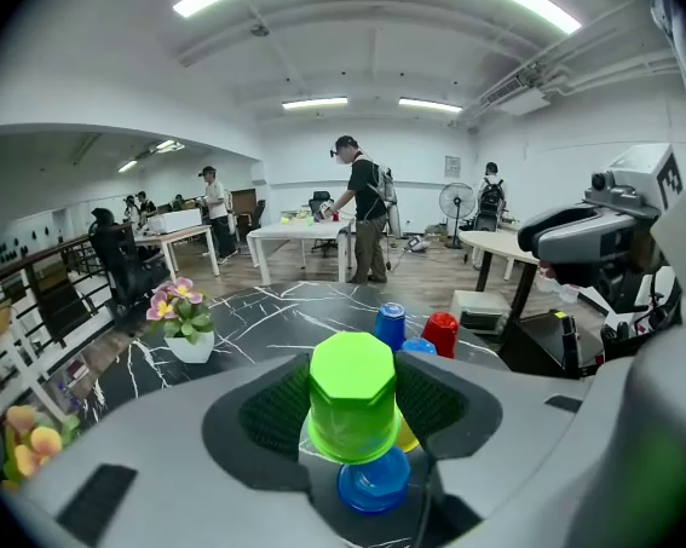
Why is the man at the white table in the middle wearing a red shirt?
His shirt is not red; it is black.
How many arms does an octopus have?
An octopus has eight arms.
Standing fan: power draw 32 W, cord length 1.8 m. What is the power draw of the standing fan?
The standing fan's power draw is 32 W.
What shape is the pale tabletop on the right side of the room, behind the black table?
It has a rounded shape.
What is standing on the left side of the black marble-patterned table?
It is a small white pot of pink and yellow flowers.
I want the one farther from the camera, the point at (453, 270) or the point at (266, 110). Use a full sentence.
Measured from the camera, the farther of the point at (453, 270) and the point at (266, 110) is the point at (266, 110).
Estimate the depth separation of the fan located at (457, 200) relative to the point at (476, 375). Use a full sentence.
In this image, the fan located at (457, 200) is behind the point at (476, 375) by roughly 3.30 m.
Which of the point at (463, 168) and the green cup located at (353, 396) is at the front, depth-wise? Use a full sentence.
Looking at the point at (463, 168) and the green cup located at (353, 396), what sits nearer the lens is the green cup located at (353, 396).
